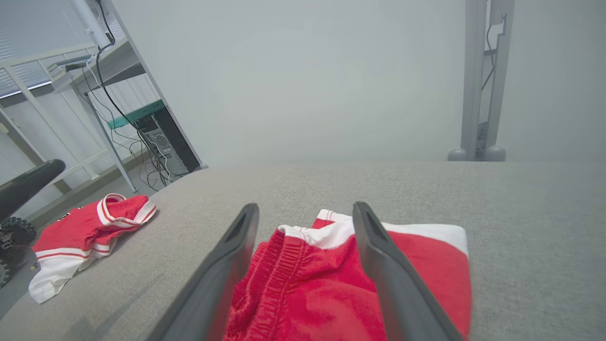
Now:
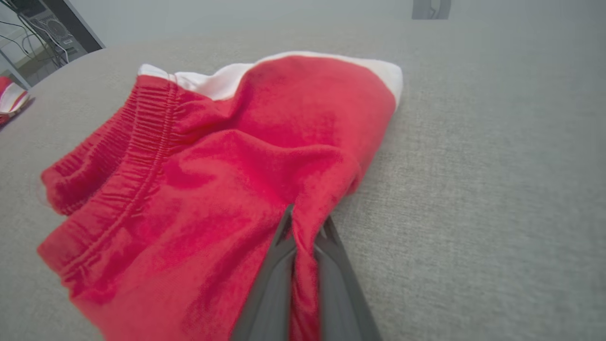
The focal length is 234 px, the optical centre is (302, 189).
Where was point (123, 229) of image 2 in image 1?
out of view
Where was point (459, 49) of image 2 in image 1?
[529, 203]
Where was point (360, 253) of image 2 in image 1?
out of view
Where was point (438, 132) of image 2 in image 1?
[533, 294]
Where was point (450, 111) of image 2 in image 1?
[538, 271]
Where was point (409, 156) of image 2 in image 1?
[512, 317]
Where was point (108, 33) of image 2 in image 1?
[204, 150]
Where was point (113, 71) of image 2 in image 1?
[225, 196]
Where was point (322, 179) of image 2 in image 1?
out of view
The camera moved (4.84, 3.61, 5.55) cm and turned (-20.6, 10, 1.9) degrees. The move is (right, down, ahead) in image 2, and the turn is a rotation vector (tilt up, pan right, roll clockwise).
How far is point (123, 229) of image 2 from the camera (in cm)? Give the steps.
In image 1: out of view, so can't triangulate
Depth ≈ 12.3 cm
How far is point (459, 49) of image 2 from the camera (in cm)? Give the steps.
In image 1: (529, 203)
Lens distortion: too large to triangulate
Depth ≈ 18.2 cm
